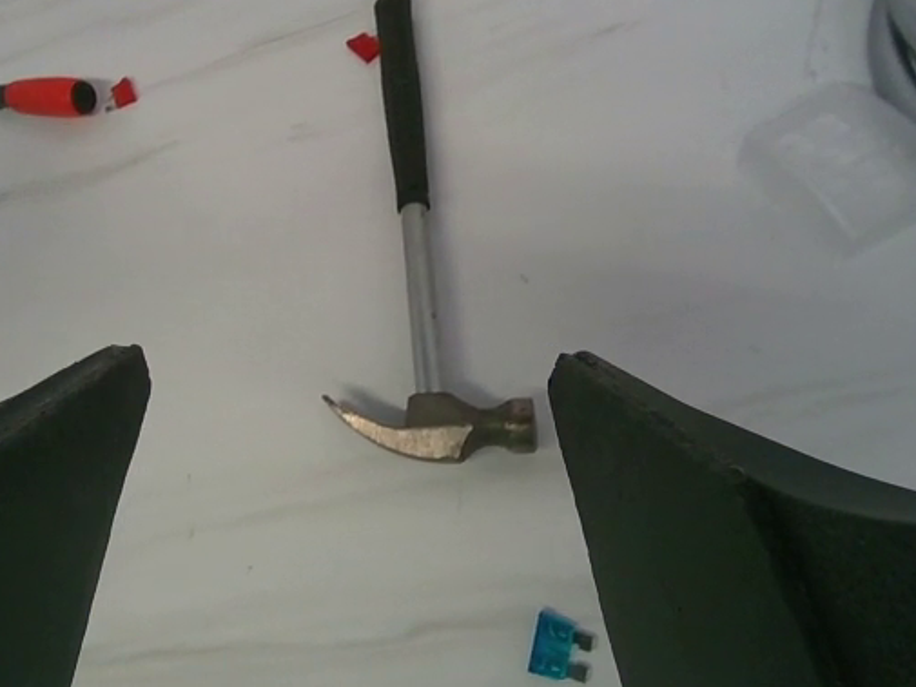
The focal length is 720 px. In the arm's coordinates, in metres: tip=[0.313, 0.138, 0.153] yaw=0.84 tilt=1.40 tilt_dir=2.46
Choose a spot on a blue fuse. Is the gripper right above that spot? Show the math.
Blue fuse: pixel (557, 635)
Spot straight below the gripper: (440, 503)
Error right in the image ≈ 0.036 m
Error up in the image ≈ -0.045 m
Image right, in the arm's axes = (cos(yaw), sin(yaw)) = (cos(0.84), sin(0.84)) = (0.667, 0.745)
Image up, in the arm's axes = (-sin(yaw), cos(yaw)) = (-0.745, 0.667)
Move = error right × image right + error up × image up = 0.036 × (0.667, 0.745) + (-0.045) × (-0.745, 0.667) = (0.058, -0.003) m
Target = tip + move = (0.313, 0.138) + (0.058, -0.003) = (0.371, 0.135) m
Length of the move = √(0.058² + (-0.003)²) = 0.058 m
Lined up (within 0.02 m)? 0.058 ≥ 0.02, so no
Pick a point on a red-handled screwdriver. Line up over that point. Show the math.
Red-handled screwdriver: pixel (37, 96)
Spot straight below the gripper: (440, 503)
Error right in the image ≈ -0.215 m
Error up in the image ≈ 0.231 m
Image right, in the arm's axes = (cos(yaw), sin(yaw)) = (cos(0.84), sin(0.84)) = (0.667, 0.745)
Image up, in the arm's axes = (-sin(yaw), cos(yaw)) = (-0.745, 0.667)
Move = error right × image right + error up × image up = -0.215 × (0.667, 0.745) + 0.231 × (-0.745, 0.667) = (-0.316, -0.006) m
Target = tip + move = (0.313, 0.138) + (-0.316, -0.006) = (-0.003, 0.132) m
Length of the move = √((-0.316)² + (-0.006)²) = 0.316 m
Lined up to begin with (within 0.02 m)? 0.316 ≥ 0.02, so no
